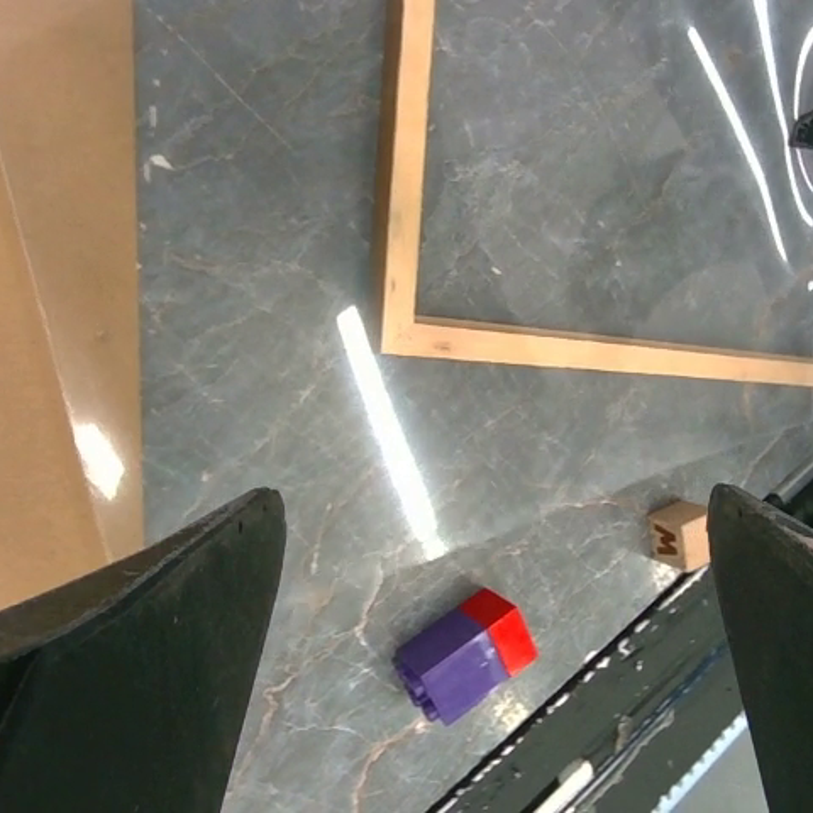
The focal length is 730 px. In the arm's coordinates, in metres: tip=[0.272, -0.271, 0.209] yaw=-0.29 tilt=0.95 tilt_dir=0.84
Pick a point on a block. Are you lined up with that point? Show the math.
Block: pixel (678, 520)
Going straight down, the gripper lands at: (265, 430)
Offset right in the image ~ 0.228 m
Offset up in the image ~ -0.061 m
Image right, in the arm's axes = (cos(yaw), sin(yaw)) = (cos(-0.29), sin(-0.29)) = (0.958, -0.286)
Image up, in the arm's axes = (-sin(yaw), cos(yaw)) = (0.286, 0.958)
Move = offset right * image right + offset up * image up = 0.228 * (0.958, -0.286) + (-0.061) * (0.286, 0.958) = (0.201, -0.124) m
New position = tip + move = (0.272, -0.271) + (0.201, -0.124) = (0.473, -0.395) m
Length of the move = sqrt(0.201**2 + (-0.124)**2) = 0.236 m
Lined up (within 0.02 m)? 0.236 >= 0.02, so no
